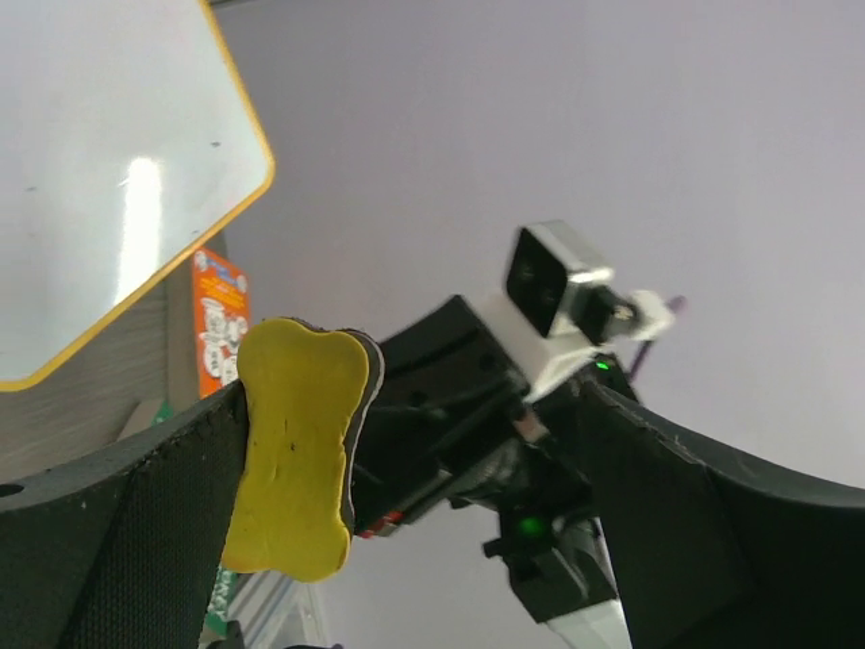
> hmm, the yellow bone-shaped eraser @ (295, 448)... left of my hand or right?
Relative to my fingers, the yellow bone-shaped eraser @ (295, 448) is on my left.
